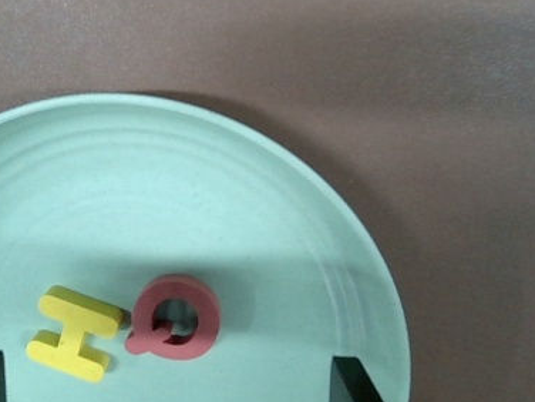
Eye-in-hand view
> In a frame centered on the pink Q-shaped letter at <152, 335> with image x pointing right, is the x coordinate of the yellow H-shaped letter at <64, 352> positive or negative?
negative
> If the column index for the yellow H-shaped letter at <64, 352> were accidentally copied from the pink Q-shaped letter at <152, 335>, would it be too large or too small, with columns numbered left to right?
too large
